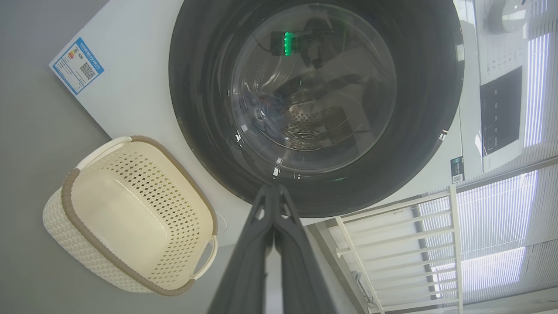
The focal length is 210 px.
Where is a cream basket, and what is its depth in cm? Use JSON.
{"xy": [86, 257], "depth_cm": 30.4}
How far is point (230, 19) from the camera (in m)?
0.32
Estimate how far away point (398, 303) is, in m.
1.85
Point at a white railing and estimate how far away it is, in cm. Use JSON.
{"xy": [392, 244], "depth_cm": 157.4}
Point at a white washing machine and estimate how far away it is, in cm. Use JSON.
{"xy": [130, 100], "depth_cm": 42.2}
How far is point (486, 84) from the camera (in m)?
0.34
